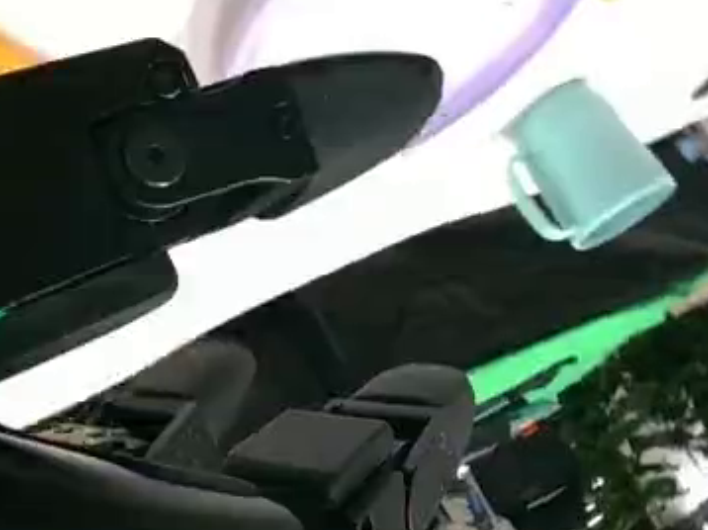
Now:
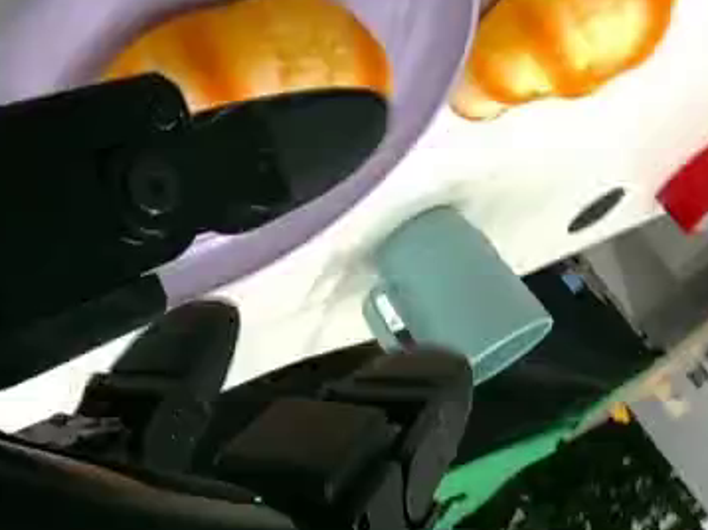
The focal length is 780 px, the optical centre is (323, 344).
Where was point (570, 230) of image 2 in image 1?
[694, 97]
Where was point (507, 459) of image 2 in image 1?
[617, 324]
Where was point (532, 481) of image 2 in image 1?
[635, 358]
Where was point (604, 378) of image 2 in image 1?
out of view
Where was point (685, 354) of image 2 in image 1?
out of view
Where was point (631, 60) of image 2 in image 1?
out of view
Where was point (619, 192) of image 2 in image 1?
out of view
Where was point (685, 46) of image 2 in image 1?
out of view
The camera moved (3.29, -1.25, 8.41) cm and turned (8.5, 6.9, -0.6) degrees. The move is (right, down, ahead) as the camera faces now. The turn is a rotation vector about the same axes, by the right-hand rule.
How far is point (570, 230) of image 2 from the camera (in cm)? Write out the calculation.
Match in image 1: (694, 97)
Lens distortion: small
With the camera's turn undone = (694, 97) rotated by (-8.5, -6.9, 0.6) degrees = (576, 231)
Shift in x = 576 - 570 = 6 px, too small to triangulate
Depth by eye ≈ 67.6 cm
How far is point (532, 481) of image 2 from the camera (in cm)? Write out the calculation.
Match in image 1: (635, 358)
Lens distortion: small
With the camera's turn undone = (635, 358) rotated by (-8.5, -6.9, 0.6) degrees = (533, 475)
Shift in y = 475 - 481 = -6 px, too small to triangulate
Depth by eye ≈ 420.7 cm
